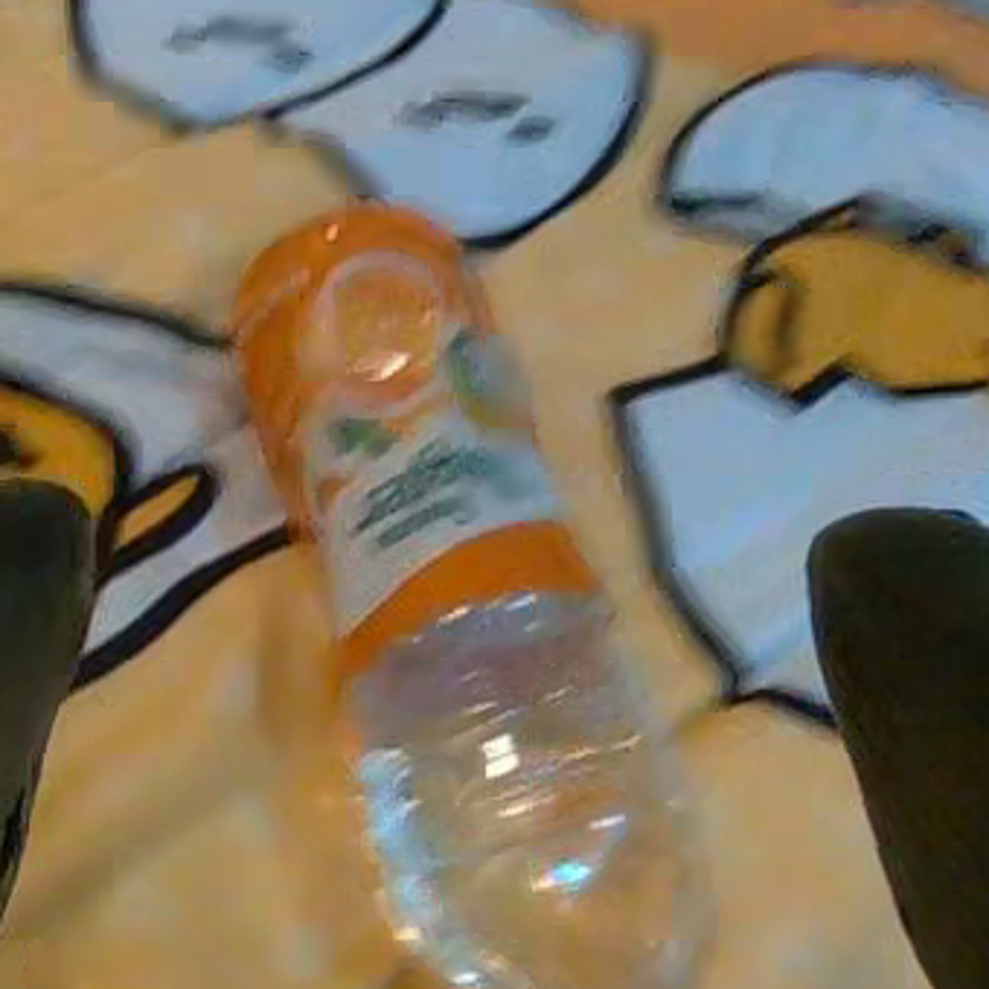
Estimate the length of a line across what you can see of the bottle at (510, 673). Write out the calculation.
Real span: about 4.7 cm
Edge pixels: (350, 718), (608, 647)
Span in the image = sqrt((608 - 350)^2 + (718 - 647)^2) = 268 px
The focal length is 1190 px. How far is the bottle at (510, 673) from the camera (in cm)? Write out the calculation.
Distance = focal length * real span / span in the image = 1190 * 4.7 / 268 = 20.9 cm
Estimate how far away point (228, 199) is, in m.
0.301
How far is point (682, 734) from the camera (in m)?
0.225
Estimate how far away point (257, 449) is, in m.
0.248
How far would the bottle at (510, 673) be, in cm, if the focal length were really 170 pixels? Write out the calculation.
Distance = focal length * real span / span in the image = 170 * 4.7 / 268 = 3.0 cm
